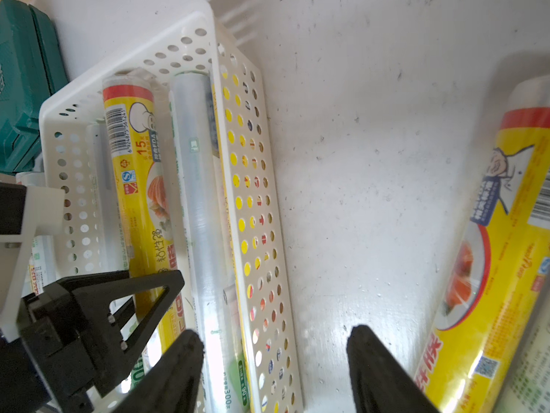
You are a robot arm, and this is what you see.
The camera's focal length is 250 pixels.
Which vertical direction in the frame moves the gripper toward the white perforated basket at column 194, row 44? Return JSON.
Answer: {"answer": "up"}
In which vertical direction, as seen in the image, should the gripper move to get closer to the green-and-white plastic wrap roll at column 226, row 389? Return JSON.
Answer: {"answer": "down"}
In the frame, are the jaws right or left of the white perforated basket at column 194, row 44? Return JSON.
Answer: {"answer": "right"}
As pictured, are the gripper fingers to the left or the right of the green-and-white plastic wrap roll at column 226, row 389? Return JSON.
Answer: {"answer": "right"}
